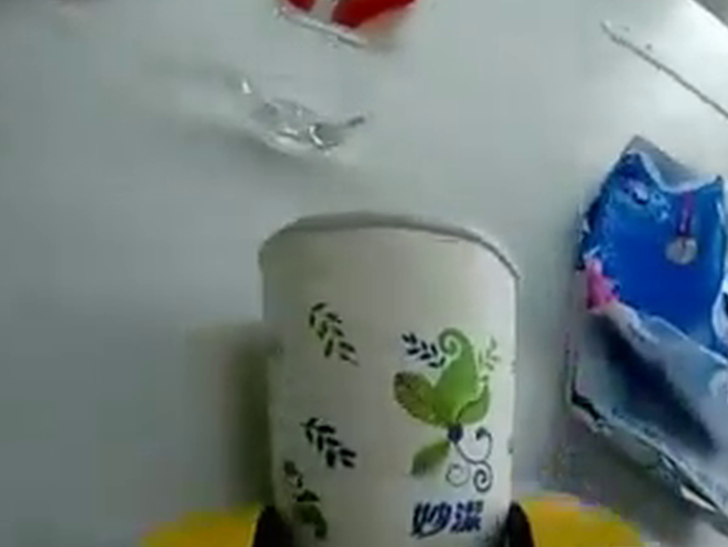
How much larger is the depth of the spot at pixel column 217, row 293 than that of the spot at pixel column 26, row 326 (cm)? 2.9
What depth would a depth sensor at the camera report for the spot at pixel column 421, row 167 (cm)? 22.8
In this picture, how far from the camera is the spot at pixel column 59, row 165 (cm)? 16.5
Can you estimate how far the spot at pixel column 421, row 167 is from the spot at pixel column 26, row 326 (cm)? 16.8
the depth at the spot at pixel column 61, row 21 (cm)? 20.2
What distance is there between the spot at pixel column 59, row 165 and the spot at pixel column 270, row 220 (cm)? 8.1
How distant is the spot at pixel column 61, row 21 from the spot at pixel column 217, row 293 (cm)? 16.4
